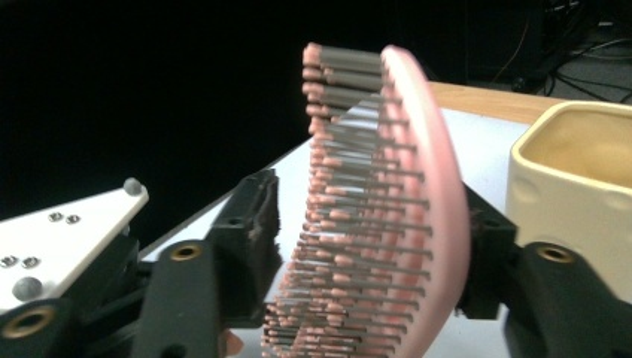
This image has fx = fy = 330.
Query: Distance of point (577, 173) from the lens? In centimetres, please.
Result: Approximately 24.4 centimetres
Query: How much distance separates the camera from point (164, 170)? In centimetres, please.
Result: Approximately 106.0 centimetres
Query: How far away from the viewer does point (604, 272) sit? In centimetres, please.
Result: Approximately 19.7 centimetres
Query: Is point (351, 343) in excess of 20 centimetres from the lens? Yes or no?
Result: No
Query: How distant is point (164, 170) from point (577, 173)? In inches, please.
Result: Approximately 42.2 inches
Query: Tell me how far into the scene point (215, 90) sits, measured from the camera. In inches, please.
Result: Approximately 41.9 inches
